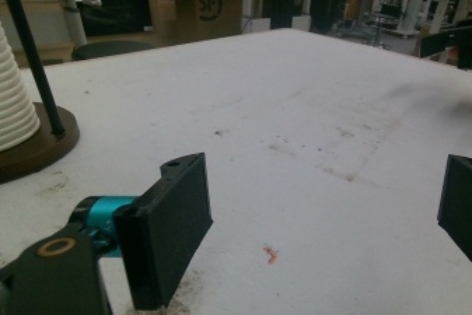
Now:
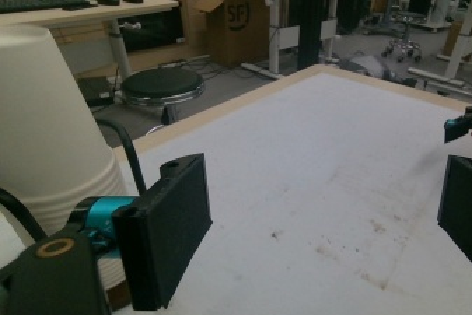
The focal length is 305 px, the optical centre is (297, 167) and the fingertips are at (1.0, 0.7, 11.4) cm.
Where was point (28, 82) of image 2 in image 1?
out of view
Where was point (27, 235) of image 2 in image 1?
out of view
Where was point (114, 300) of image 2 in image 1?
out of view
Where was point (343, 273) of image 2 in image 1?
[301, 166]
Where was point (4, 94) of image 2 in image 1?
out of view
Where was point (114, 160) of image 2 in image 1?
out of view
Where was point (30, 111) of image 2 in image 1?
out of view
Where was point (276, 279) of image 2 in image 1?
[215, 168]
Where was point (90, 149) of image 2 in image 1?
out of view
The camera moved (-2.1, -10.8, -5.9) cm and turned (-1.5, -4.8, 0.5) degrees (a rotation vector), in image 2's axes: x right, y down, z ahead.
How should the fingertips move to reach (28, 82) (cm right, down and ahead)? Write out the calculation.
Match in image 1: out of view, so can't triangulate
Depth by eye ≈ 16.3 cm
Right of the camera = (x − centre x) × depth / focal length = (28 − 297) × 16.3 / 305 = -14.4 cm
Down from the camera = (y − centre y) × depth / focal length = (82 − 167) × 16.3 / 305 = -4.5 cm
Offset = (right, down, depth) − fingertips = (-14.4, -4.5, 16.3) − (1.0, 0.7, 11.4) = (-15.4, -5.2, 4.9) cm
Between the fingers? no
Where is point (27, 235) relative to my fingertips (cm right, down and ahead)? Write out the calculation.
Match in image 1: out of view, so can't triangulate
Depth by eye ≈ 19.7 cm
Right of the camera ≈ -17.6 cm
Down from the camera ≈ 4.4 cm
Offset = (right, down, depth) − fingertips = (-17.6, 4.4, 19.7) − (1.0, 0.7, 11.4) = (-18.6, 3.7, 8.3) cm
Between the fingers? no
